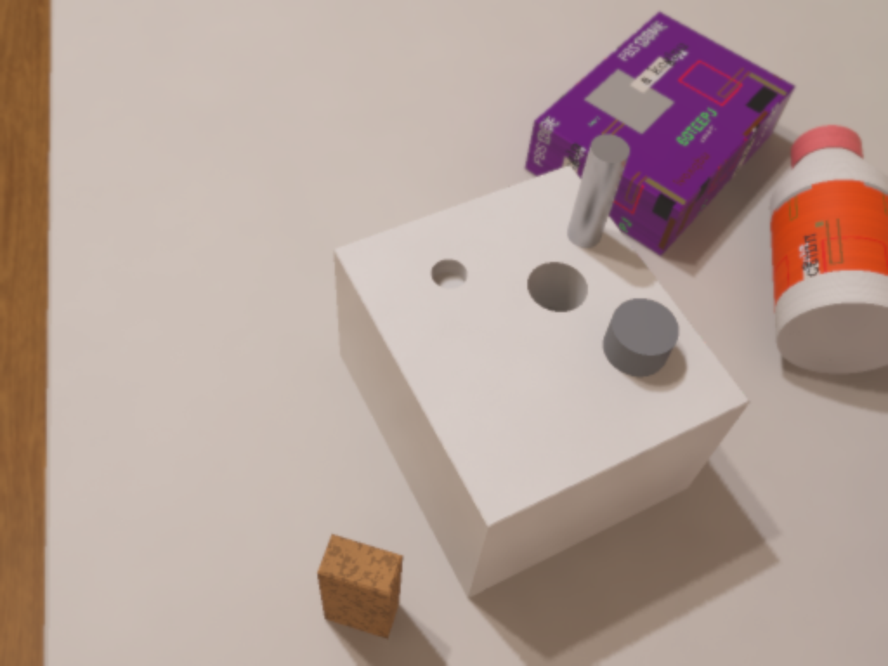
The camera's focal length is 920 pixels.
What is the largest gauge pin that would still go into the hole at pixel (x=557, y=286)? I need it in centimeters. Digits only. 2
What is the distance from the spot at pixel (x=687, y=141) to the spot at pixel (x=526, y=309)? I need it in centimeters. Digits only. 15
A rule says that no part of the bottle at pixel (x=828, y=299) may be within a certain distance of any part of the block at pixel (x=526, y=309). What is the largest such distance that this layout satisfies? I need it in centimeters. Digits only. 6
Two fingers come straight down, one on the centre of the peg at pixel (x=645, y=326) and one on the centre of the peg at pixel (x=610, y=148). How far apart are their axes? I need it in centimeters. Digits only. 5
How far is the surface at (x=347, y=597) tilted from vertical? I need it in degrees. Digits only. 0
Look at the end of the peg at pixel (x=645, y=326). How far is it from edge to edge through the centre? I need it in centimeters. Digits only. 2
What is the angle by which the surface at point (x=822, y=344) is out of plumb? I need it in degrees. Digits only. 0
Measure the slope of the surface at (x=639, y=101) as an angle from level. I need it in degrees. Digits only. 0
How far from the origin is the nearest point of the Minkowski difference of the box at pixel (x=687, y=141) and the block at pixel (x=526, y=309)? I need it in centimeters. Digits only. 4
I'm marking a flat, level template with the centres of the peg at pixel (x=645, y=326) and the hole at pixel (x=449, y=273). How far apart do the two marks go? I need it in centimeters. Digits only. 7
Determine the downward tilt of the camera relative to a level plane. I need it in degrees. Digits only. 57
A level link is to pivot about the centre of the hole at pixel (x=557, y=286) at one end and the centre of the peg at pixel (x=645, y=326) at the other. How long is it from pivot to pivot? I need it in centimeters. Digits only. 3
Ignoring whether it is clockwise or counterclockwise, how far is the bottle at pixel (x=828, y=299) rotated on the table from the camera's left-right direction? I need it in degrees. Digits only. 81
